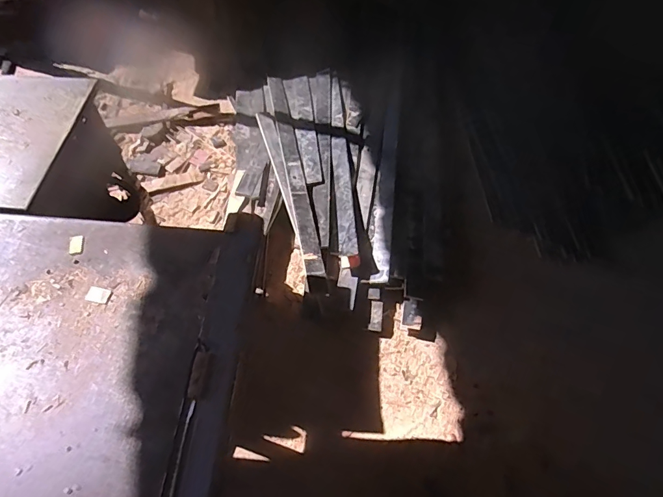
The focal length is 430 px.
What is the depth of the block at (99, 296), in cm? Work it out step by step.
Endpoints: (86, 293), (110, 298)
Real span ~ 4.0 cm
Span in the image = sqrt((110 - 86)**2 + (298 - 293)**2) = 25 px
Depth = focal length * real span / span in the image = 430 * 4.0 / 25 = 68.8 cm
